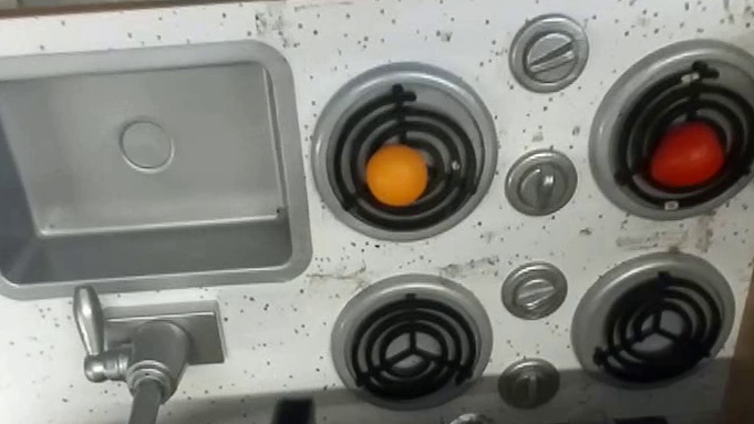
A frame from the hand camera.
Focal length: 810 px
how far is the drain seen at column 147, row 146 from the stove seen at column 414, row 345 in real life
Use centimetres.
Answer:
26.6 centimeters
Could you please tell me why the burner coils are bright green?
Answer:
Actually, the burner coils are black rather than bright green.
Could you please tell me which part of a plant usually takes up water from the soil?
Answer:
The roots.
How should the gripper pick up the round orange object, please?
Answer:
Grasp it gently around its sides.
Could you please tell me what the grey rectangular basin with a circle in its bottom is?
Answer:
It is a sink.
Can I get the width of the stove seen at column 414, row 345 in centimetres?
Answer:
13.1 centimeters
